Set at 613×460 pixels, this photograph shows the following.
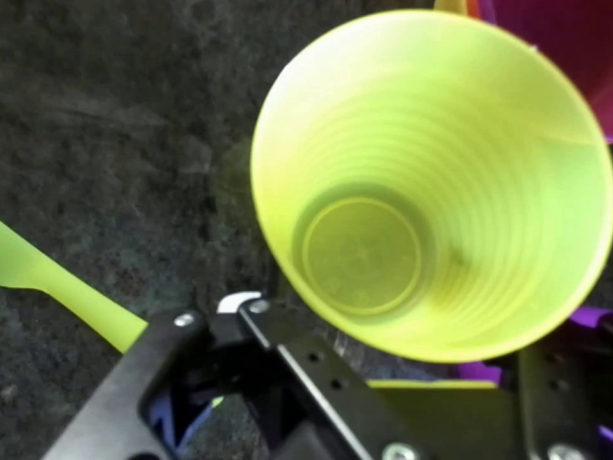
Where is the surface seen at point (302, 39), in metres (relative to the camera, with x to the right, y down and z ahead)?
(-0.002, -0.087, 0.215)

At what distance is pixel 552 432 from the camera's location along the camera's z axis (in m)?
0.075

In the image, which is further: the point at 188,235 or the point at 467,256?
the point at 188,235

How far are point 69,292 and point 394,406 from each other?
6.25 inches

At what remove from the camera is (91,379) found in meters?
0.202

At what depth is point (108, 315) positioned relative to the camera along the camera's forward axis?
0.198 meters

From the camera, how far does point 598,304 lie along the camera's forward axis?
10.41 inches

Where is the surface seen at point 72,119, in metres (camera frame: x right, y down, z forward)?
(-0.099, -0.047, 0.193)

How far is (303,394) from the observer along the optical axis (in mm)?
86

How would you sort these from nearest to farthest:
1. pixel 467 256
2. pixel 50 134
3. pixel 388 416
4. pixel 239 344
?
pixel 388 416, pixel 239 344, pixel 467 256, pixel 50 134

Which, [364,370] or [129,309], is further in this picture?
[364,370]

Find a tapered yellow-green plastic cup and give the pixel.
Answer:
(435, 185)

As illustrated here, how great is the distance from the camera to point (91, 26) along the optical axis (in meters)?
0.192

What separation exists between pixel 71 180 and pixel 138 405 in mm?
139

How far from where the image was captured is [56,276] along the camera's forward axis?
19.2cm

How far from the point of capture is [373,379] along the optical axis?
235 millimetres

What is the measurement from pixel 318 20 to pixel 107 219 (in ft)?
0.427

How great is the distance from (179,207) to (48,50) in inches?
3.29
